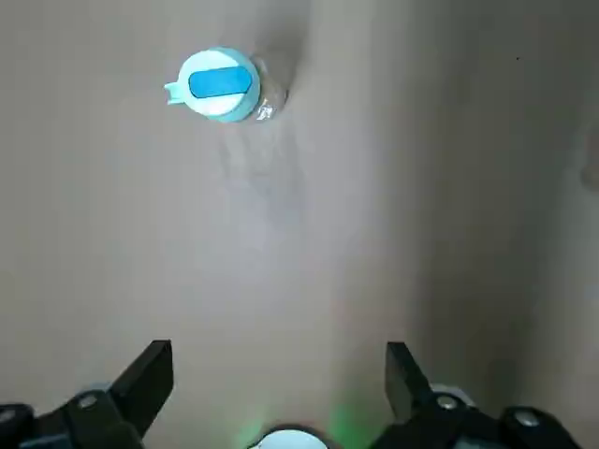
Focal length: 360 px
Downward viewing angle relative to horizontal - 71 deg
